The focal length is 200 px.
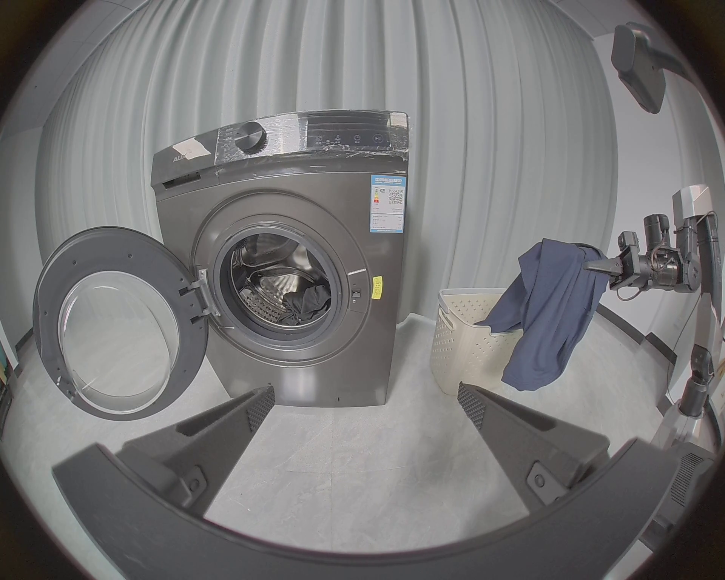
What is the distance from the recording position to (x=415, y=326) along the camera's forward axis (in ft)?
3.63

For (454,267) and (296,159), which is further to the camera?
(454,267)

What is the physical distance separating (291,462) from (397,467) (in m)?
0.32

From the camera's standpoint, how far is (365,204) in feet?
1.16

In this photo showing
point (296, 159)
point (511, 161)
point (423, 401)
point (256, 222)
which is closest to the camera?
point (296, 159)

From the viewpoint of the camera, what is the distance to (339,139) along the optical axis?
294mm

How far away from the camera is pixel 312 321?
60.9 cm

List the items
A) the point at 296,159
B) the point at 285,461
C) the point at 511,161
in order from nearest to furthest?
1. the point at 296,159
2. the point at 285,461
3. the point at 511,161

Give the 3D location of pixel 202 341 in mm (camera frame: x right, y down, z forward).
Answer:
(-409, 135, 409)

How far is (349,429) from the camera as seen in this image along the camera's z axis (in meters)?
0.56

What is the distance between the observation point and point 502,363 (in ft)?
1.98

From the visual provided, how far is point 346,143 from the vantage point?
0.30 metres

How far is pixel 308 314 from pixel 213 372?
0.59m

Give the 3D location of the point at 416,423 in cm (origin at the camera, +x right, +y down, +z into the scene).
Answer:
(18.8, 46.1, 58.1)

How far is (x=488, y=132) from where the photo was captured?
0.69 metres

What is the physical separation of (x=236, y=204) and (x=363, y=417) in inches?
28.58

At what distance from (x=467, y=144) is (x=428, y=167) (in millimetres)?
241

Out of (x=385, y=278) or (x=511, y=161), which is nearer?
(x=385, y=278)

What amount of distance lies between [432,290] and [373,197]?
83.9 cm

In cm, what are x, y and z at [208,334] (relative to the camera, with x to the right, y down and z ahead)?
(-41.6, 12.3, 44.0)

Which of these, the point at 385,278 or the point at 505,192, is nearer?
the point at 385,278

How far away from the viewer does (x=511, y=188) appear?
2.711 ft

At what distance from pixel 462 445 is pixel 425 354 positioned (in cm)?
45.1
